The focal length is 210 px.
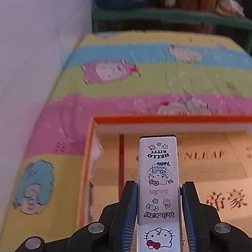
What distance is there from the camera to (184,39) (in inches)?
22.78

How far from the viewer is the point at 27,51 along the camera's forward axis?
0.944ft

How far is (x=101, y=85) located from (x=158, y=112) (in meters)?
0.129

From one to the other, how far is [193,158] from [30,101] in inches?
9.93

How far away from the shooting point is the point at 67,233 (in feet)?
0.611

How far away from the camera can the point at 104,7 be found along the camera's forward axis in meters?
0.872

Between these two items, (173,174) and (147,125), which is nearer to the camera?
(173,174)

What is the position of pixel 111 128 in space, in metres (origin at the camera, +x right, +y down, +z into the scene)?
(-0.018, 0.003, 0.277)

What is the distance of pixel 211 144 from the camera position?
265mm

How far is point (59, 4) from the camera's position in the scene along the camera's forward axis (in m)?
0.411

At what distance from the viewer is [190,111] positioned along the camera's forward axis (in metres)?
0.313

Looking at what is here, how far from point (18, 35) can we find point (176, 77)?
297 millimetres

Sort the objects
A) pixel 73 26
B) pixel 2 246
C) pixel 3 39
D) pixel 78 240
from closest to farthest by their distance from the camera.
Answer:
pixel 78 240 → pixel 2 246 → pixel 3 39 → pixel 73 26

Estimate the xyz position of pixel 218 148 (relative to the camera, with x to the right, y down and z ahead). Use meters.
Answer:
(0.121, 0.030, 0.260)

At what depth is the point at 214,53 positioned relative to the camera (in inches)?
20.08

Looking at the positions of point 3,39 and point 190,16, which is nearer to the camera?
point 3,39

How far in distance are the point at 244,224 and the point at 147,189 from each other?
141 mm

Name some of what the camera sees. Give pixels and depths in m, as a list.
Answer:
- long white Hello Kitty box [158, 192]: 0.115 m
- colourful cartoon cloth [166, 76]: 0.408 m
